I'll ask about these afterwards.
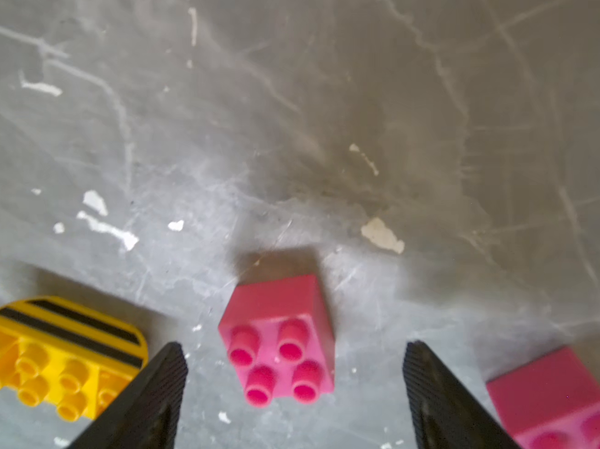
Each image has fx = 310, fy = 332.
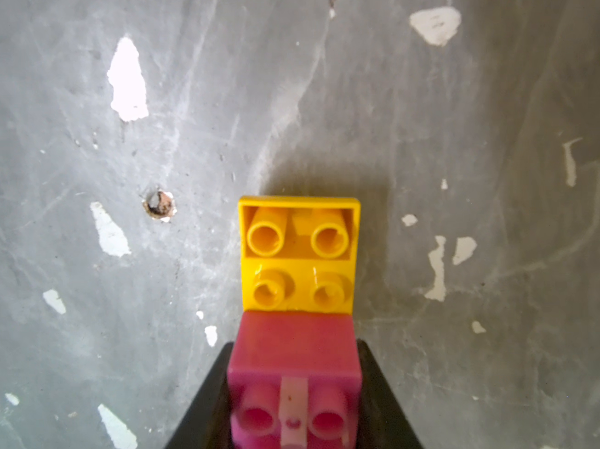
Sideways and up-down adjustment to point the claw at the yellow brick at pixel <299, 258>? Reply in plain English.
0.2 centimeters right and 3.3 centimeters up in the gripper's own frame.
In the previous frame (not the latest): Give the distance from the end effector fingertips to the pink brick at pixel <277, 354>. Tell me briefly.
The gap is 0.4 centimeters.
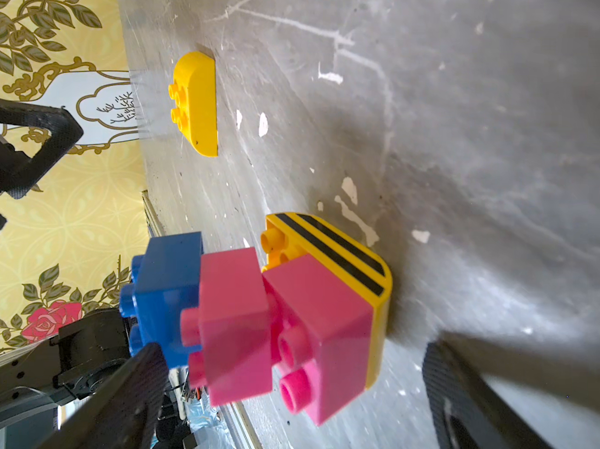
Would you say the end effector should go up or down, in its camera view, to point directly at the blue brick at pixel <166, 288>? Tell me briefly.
Up, in the image.
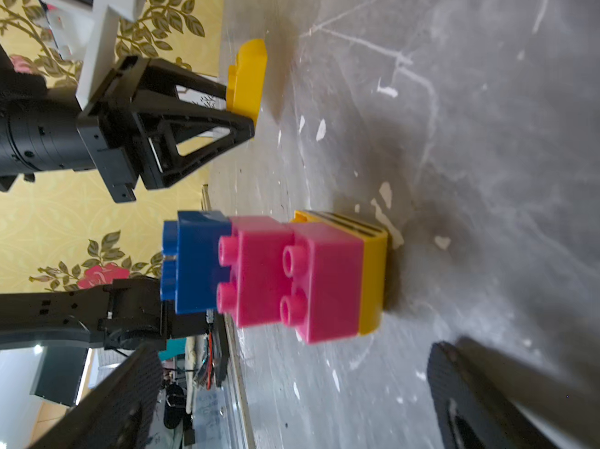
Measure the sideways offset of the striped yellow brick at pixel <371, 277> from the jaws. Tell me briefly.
Close to 2.8 centimeters right.
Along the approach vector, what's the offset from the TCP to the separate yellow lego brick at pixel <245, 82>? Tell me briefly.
Roughly 15.0 centimeters ahead of the tips.
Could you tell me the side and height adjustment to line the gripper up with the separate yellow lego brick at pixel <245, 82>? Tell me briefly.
Shift 3.1 centimeters left and 5.1 centimeters up.
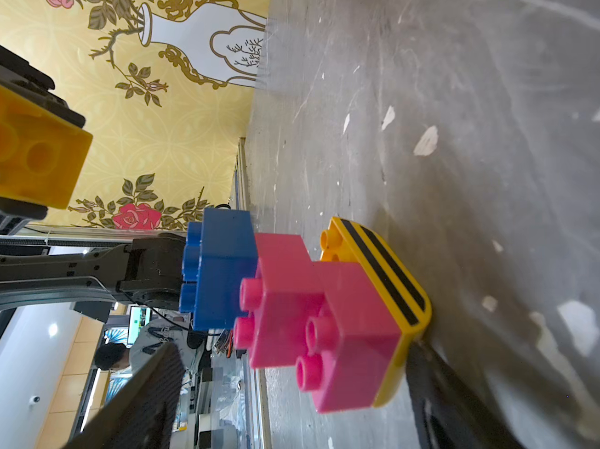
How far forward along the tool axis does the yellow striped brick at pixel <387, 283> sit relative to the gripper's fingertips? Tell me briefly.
Approx. 0.7 centimeters.
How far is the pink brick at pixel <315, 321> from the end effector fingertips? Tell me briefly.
It measures 2.5 centimeters.
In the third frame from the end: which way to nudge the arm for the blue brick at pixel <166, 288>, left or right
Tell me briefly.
That's left.
